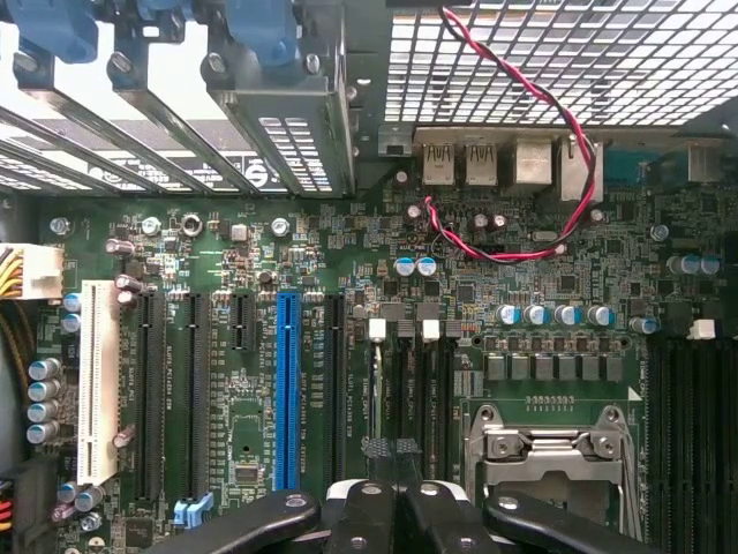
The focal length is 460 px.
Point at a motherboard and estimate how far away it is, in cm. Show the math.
Position in the image: (283, 337)
Edge pixels: (37, 354), (690, 351)
Size in pixels = sqrt((690 - 37)^2 + (354 - 351)^2) = 653 px
Physical size ≈ 29.2 cm
Depth = focal length * physical size / size in pixels = 460 * 29.2 / 653 = 20.6 cm
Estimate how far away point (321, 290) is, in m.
0.205
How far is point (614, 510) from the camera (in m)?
0.199
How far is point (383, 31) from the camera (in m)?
0.107
